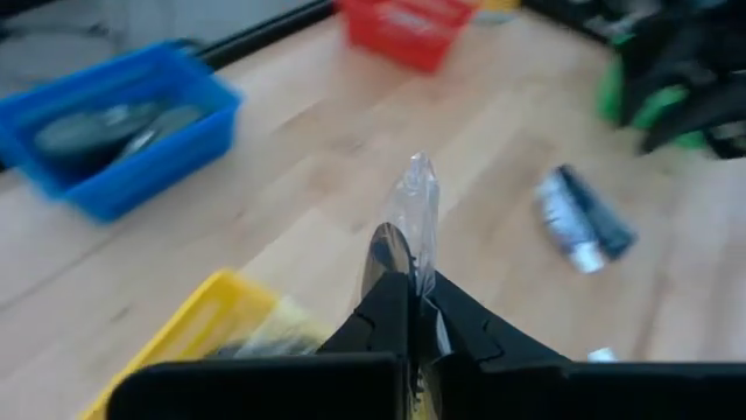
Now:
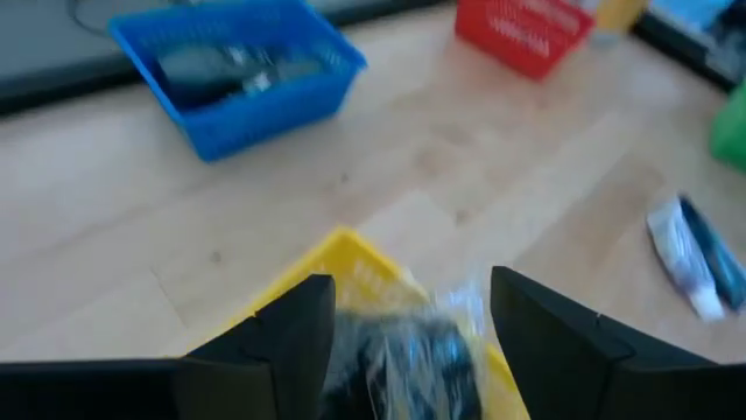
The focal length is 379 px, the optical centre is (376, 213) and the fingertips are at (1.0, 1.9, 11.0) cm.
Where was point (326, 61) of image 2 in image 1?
[206, 104]
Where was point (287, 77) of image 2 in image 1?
[165, 131]
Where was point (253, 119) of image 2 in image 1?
[140, 177]
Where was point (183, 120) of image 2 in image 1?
[66, 194]
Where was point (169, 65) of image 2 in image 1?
[42, 144]
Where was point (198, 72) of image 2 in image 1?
[73, 144]
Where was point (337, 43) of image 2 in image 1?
[213, 87]
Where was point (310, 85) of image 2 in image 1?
[188, 135]
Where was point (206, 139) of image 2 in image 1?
[96, 206]
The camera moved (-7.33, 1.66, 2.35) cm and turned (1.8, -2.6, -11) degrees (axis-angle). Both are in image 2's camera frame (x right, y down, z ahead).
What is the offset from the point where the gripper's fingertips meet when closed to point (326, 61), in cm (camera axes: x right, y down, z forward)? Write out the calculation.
Match in image 1: (206, 104)
Lens distortion: small
Without the rotation = (206, 104) rotated by (-1.8, 2.6, 11) degrees = (250, 91)
Shift in x = 250 - 326 = -76 px
Pixels from centre = 250 - 376 = -126 px
Depth = (focal length · move right - pixels from centre · move ahead) / shift = (379 · (-7.33) - (-126) · 2.35) / (-76) = (-2778.07 - (-296.1)) / (-76) = -2481.97 / (-76) = 32.7 cm
Right of the camera = (x - centre x) · depth / focal length = (326 - 376) · 32.7 / 379 = -4.3 cm
Down from the camera = (y - centre y) · depth / focal length = (61 - 213) · 32.7 / 379 = -13.1 cm
From the fingertips = (right, down, depth) - fingertips = (-4.3, -13.1, 32.7) - (1.0, 1.9, 11.0) = (-5.3, -15.0, 21.7) cm
Between the fingers? no
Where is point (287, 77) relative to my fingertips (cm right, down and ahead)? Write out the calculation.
Match in image 1: (165, 131)
Lens distortion: small
Without the rotation = (165, 131) rotated by (-1.8, 2.6, 11) degrees = (206, 109)
Shift in x = 206 - 287 = -81 px
Pixels from centre = 206 - 376 = -170 px
Depth = (focal length · move right - pixels from centre · move ahead) / shift = (379 · (-7.33) - (-170) · 2.35) / (-81) = (-2778.07 - (-399.5)) / (-81) = -2378.57 / (-81) = 29.4 cm
Right of the camera = (x - centre x) · depth / focal length = (287 - 376) · 29.4 / 379 = -6.9 cm
Down from the camera = (y - centre y) · depth / focal length = (77 - 213) · 29.4 / 379 = -10.5 cm
From the fingertips = (right, down, depth) - fingertips = (-6.9, -10.5, 29.4) - (1.0, 1.9, 11.0) = (-7.9, -12.4, 18.4) cm
Between the fingers? no
